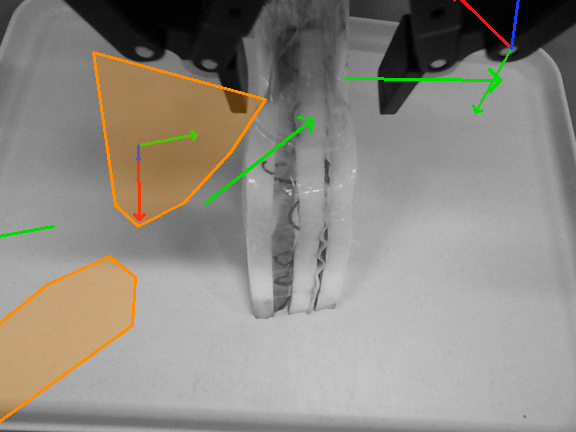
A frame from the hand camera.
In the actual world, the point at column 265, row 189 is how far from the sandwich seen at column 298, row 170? 0.016 m
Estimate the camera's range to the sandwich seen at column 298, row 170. 0.148 m
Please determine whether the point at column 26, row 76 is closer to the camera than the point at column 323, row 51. no
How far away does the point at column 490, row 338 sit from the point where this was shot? 0.200 m
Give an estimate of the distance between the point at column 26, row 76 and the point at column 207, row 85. 0.116 m
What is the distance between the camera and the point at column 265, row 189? 0.151 m
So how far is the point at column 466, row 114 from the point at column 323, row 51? 0.153 m
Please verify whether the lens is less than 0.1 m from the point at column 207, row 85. no
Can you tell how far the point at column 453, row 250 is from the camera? 0.214 m
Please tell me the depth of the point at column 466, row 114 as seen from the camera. 0.246 m
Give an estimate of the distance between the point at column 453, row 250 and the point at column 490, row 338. 0.054 m
